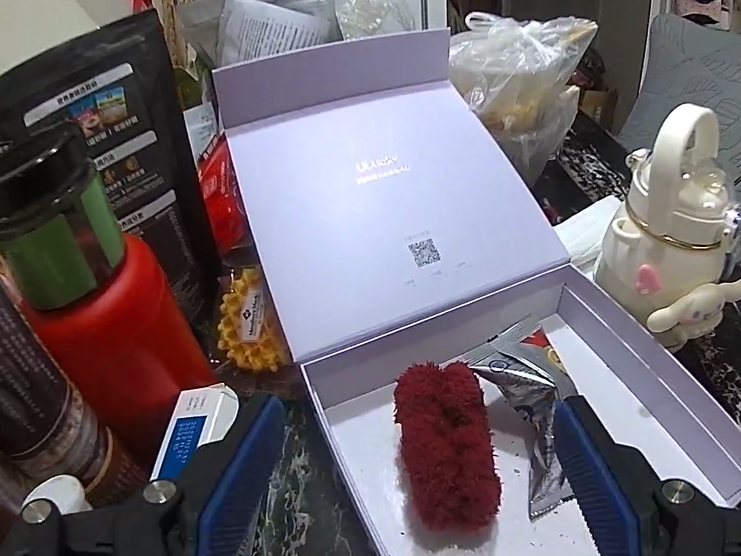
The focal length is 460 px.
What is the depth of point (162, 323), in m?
0.237
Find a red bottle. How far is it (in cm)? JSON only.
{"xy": [99, 302], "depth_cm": 19.5}
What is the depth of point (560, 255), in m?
0.349
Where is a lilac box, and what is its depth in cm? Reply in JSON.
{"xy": [401, 239], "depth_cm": 33.4}
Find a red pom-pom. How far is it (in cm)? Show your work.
Location: (446, 454)
Edge pixels: (401, 456), (491, 439)
Span in pixels = √((491 - 401)² + (456 - 439)²) = 92 px
True span ≈ 4.9 cm
Distance from the camera = focal length · true span / span in pixels = 460 · 4.9 / 92 = 24.5 cm
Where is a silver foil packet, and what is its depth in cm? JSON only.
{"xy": [517, 360], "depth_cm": 27.7}
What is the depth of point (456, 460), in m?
0.224
